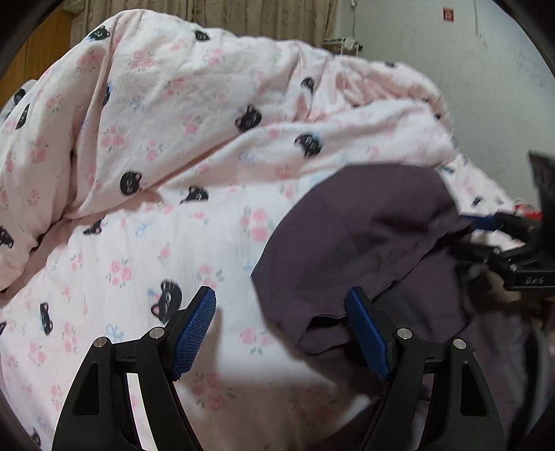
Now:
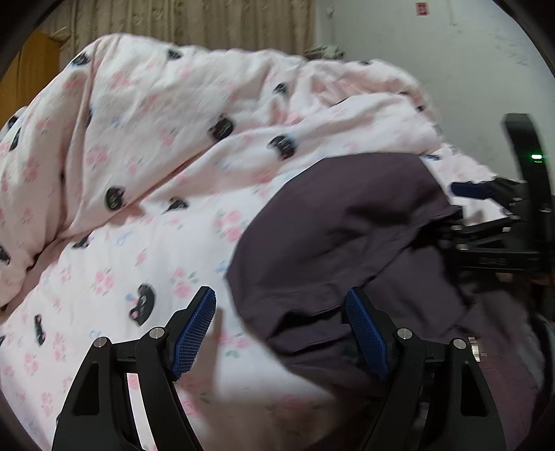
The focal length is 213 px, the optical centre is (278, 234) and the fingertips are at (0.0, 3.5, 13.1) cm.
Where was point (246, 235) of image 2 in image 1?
[275, 236]
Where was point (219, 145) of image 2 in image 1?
[244, 136]
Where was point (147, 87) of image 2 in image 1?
[172, 70]
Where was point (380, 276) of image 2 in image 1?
[401, 283]
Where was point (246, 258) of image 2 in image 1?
[274, 259]
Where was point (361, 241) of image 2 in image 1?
[385, 248]
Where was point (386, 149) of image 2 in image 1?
[406, 159]
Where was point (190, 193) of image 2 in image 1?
[210, 182]
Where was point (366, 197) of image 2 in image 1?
[390, 207]
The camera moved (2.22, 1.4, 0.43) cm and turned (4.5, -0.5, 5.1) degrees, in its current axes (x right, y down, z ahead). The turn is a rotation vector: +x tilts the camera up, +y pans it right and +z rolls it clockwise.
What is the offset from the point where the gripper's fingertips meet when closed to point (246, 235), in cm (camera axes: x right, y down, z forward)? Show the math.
Match in image 1: (275, 236)
Lens distortion: small
With the camera's turn undone = (275, 236) rotated by (-4.5, 0.5, -5.1) degrees = (278, 253)
Shift in x = 278 - 246 = 32 px
Pixels from centre = 278 - 278 = 0 px
Depth = (focal length * move right - pixels from centre * move ahead) / shift = (213 * 2.22 - 0 * 0.43) / 32 = (472.86 - 0) / 32 = 472.86 / 32 = 14.8 cm
Right of the camera = (x - centre x) * depth / focal length = (246 - 278) * 14.8 / 213 = -2.2 cm
Down from the camera = (y - centre y) * depth / focal length = (235 - 234) * 14.8 / 213 = 0.1 cm
From the fingertips = (right, down, depth) - fingertips = (-2.2, 0.1, 14.8) - (0.0, 3.5, 13.1) = (-2.2, -3.4, 1.7) cm
Would closing now pinch that exact spot? no
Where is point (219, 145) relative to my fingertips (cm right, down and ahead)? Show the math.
Match in image 1: (244, 136)
Lens distortion: too large to triangulate
Estimated depth: about 21.3 cm
Right of the camera: about -6.4 cm
Down from the camera: about -9.8 cm
From the fingertips = (right, down, depth) - fingertips = (-6.4, -9.8, 21.3) - (0.0, 3.5, 13.1) = (-6.4, -13.3, 8.2) cm
Would closing now pinch that exact spot? no
